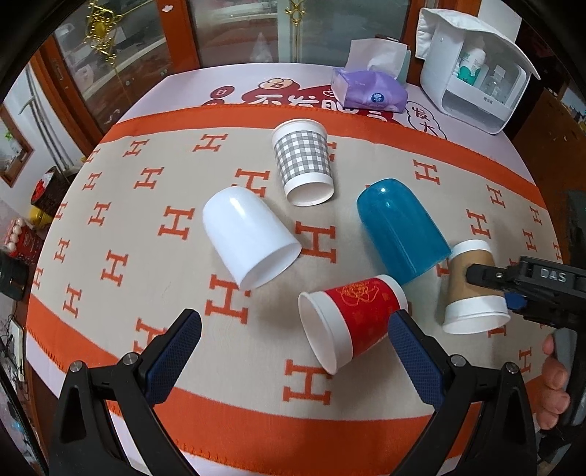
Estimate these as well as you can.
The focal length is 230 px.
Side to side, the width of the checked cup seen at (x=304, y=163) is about 6cm.
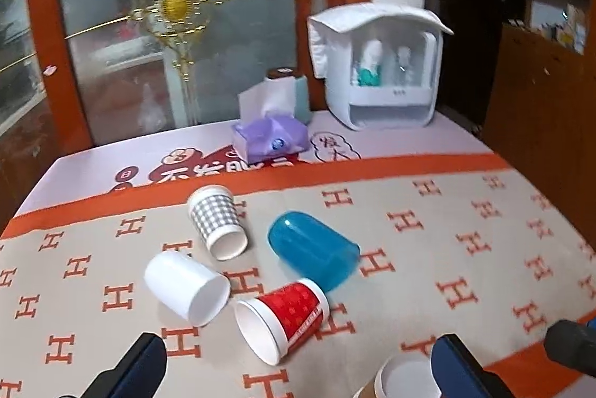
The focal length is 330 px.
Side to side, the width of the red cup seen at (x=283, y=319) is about 6cm.
